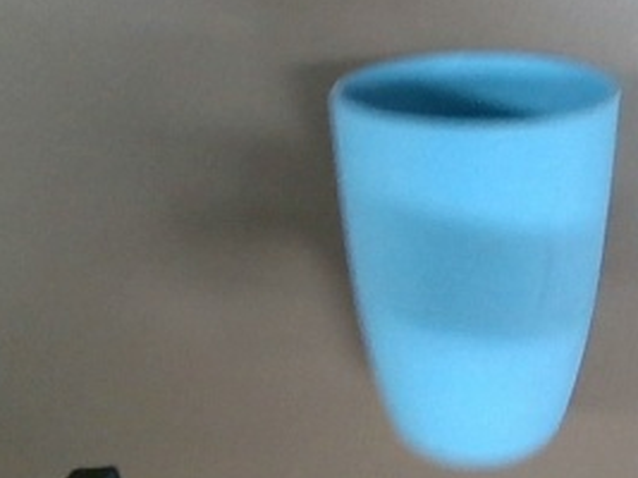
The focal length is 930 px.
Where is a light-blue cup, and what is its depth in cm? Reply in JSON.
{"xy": [476, 156], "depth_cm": 22.7}
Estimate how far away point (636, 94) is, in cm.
28.8
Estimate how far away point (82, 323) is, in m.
0.317
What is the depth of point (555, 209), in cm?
23.6
